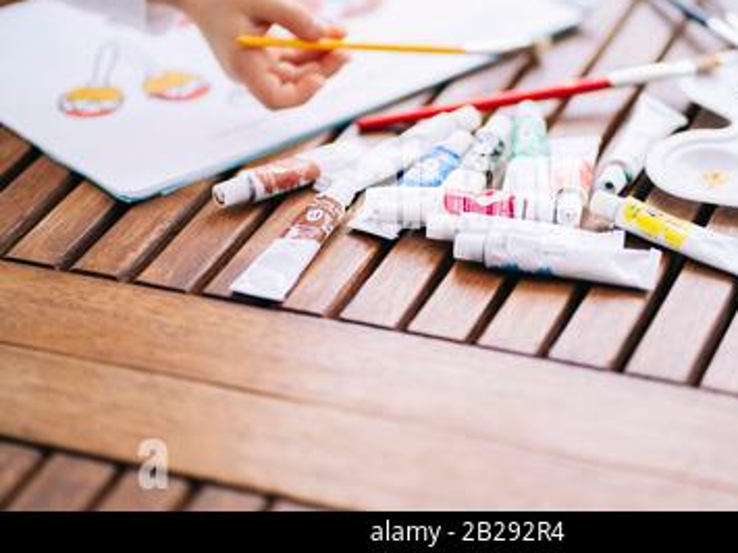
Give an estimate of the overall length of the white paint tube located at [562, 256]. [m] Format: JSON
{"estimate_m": 0.096}
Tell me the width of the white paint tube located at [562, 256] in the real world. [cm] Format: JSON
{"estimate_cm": 2.1}
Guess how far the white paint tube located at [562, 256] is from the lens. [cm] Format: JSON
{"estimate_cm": 87.2}
